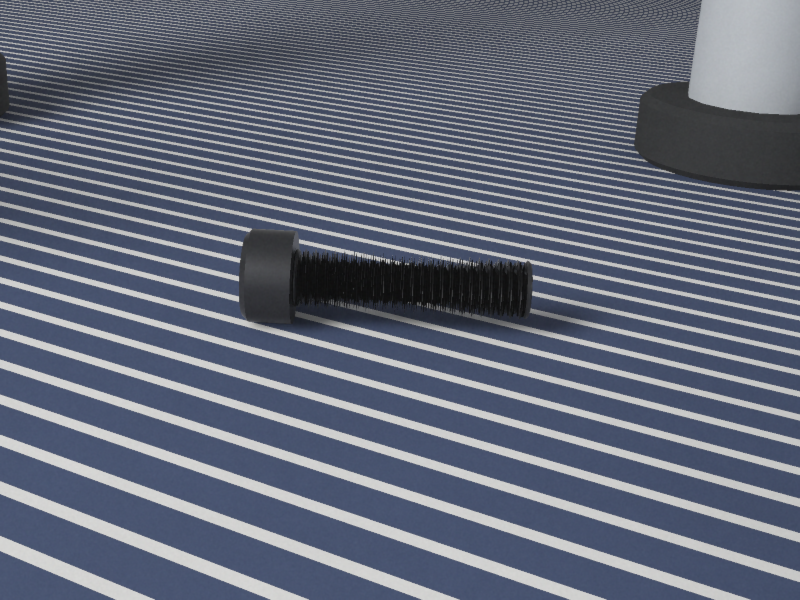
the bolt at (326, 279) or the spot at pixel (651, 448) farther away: The bolt at (326, 279)
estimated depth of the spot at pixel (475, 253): 0.436m
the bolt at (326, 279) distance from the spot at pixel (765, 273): 0.189m
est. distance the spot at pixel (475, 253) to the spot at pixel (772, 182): 0.198m
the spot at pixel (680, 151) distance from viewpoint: 0.563m
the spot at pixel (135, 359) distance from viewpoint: 0.328m
